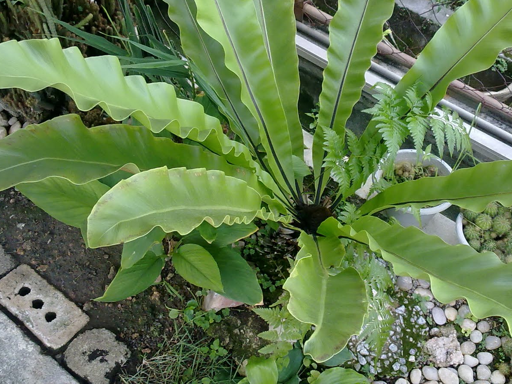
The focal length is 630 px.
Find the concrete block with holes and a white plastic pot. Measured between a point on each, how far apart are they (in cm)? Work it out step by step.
Concrete block with holes: pixel (40, 306), depth ≈ 130.3 cm
White plastic pot: pixel (466, 242), depth ≈ 141.4 cm
Offset in the image plane ≈ 90.9 cm
Depth offset = 141.4 - 130.3 = 11.1 cm
Straight-line distance = sqrt(offset in the image plane^2 + depth offset^2) = sqrt(90.9^2 + 11.1^2) = 91.6 cm
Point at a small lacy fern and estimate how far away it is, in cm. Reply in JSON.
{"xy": [392, 137], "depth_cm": 111.7}
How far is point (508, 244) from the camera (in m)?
1.39
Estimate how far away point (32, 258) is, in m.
1.37
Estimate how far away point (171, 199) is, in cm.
91.8
